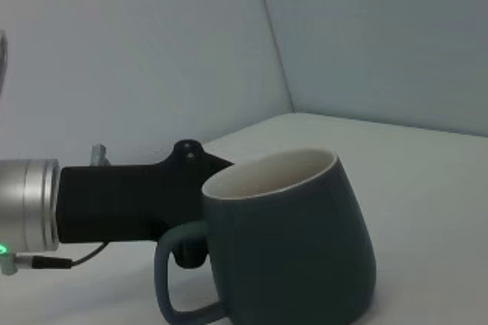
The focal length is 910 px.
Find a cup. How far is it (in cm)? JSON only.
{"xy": [286, 250], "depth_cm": 49.4}
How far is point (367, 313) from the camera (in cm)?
51.8
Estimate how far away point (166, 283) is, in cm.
54.1
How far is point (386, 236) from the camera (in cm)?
62.2
